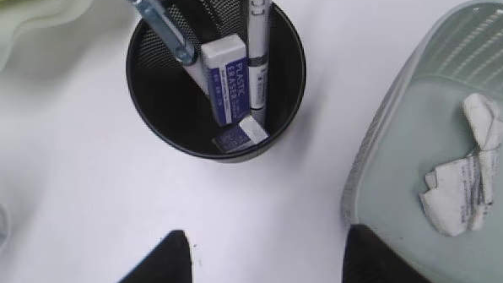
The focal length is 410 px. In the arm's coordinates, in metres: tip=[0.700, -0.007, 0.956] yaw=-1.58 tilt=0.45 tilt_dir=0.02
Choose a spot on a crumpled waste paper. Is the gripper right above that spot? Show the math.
Crumpled waste paper: at (464, 176)
Spot straight below the gripper: (267, 217)
Gap right in the picture ≈ 0.132 m
Gap up in the picture ≈ 0.027 m
Picture right, in the arm's axes = (cos(yaw), sin(yaw)) = (cos(-1.58), sin(-1.58)) = (-0.009, -1.000)
Picture up, in the arm's axes = (-sin(yaw), cos(yaw)) = (1.000, -0.009)
Move = gap right · picture right + gap up · picture up = 0.132 · (-0.009, -1.000) + 0.027 · (1.000, -0.009) = (0.026, -0.132) m
Target = tip + move = (0.700, -0.007) + (0.026, -0.132) = (0.726, -0.139) m
Distance to move = √(0.026² + (-0.132)²) = 0.135 m
Lined up (within 0.02 m)? 0.135 ≥ 0.02, so no
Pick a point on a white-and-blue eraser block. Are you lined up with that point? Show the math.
White-and-blue eraser block: at (229, 78)
Spot straight below the gripper: (267, 217)
Gap right in the picture ≈ -0.019 m
Gap up in the picture ≈ 0.075 m
Picture right, in the arm's axes = (cos(yaw), sin(yaw)) = (cos(-1.58), sin(-1.58)) = (-0.009, -1.000)
Picture up, in the arm's axes = (-sin(yaw), cos(yaw)) = (1.000, -0.009)
Move = gap right · picture right + gap up · picture up = -0.019 · (-0.009, -1.000) + 0.075 · (1.000, -0.009) = (0.075, 0.018) m
Target = tip + move = (0.700, -0.007) + (0.075, 0.018) = (0.775, 0.011) m
Distance to move = √(0.075² + 0.018²) = 0.077 m
Lined up (within 0.02 m)? 0.077 ≥ 0.02, so no
